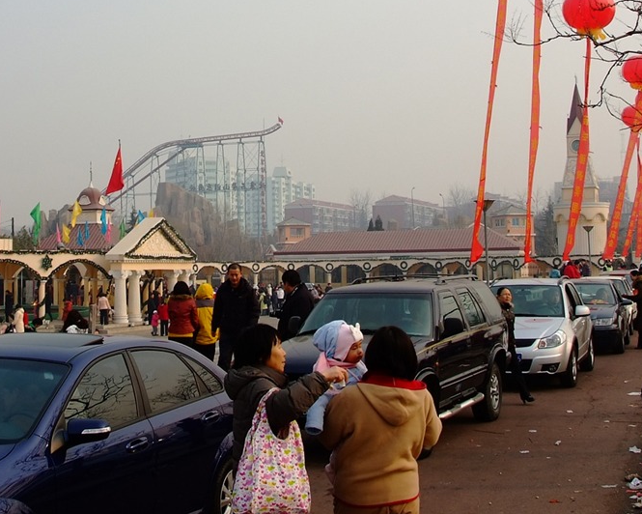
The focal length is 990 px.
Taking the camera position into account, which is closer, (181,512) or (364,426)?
(364,426)

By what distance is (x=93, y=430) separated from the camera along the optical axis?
564 cm

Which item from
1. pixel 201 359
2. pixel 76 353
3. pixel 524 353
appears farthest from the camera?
pixel 524 353

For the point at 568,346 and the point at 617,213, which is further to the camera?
the point at 617,213

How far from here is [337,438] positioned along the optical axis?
4767 mm

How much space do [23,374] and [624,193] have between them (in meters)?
43.1

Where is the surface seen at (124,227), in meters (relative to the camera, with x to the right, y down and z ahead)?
(-15.15, -2.24, 75.01)

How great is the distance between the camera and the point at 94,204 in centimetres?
6013

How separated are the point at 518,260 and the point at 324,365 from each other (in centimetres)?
6941

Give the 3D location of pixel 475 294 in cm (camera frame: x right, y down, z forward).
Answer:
(202, 48, 1343)

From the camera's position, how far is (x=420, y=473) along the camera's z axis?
10.1m

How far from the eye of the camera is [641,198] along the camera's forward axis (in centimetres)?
5137

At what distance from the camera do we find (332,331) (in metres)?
4.78

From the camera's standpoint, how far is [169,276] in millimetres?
45937

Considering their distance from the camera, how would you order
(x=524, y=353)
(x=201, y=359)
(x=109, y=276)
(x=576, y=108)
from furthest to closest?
(x=576, y=108) → (x=109, y=276) → (x=524, y=353) → (x=201, y=359)

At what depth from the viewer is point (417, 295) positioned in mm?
11909

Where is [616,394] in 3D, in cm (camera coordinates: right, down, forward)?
(452, 210, 1597)

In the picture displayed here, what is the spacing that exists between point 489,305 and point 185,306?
13.5 ft

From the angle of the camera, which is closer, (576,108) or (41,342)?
(41,342)

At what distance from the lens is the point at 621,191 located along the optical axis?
45.4 meters

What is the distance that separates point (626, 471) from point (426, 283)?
3290 millimetres

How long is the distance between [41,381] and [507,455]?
6.30 metres

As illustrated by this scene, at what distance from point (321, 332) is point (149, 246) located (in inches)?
1523
